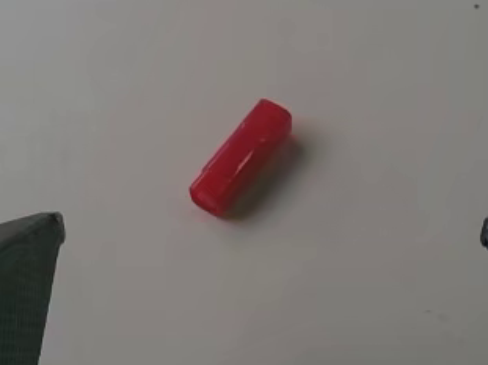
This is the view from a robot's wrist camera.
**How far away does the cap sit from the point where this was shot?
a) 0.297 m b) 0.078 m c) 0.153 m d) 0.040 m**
c

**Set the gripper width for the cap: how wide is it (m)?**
0.011 m

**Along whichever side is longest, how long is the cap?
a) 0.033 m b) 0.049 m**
a

